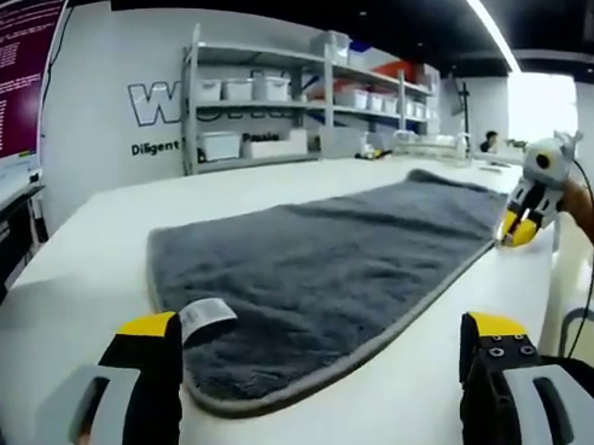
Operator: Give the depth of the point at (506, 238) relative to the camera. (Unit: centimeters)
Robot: 25.1
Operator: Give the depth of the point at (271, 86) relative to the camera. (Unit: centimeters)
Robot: 223.0
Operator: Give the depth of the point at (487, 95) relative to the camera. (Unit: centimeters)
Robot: 438.2
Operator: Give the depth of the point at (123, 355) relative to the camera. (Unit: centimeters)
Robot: 7.6
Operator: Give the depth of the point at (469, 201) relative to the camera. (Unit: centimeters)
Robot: 45.6
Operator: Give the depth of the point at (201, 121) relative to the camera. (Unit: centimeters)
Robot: 249.2
